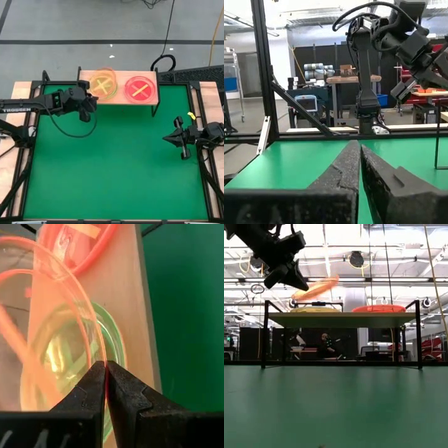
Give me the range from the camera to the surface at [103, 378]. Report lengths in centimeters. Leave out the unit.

8.3

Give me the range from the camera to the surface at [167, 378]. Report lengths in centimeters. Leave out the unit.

29.9

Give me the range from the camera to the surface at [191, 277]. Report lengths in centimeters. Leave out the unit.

31.2

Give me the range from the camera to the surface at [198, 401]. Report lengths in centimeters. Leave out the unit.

26.8

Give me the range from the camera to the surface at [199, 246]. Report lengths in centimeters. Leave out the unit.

31.5

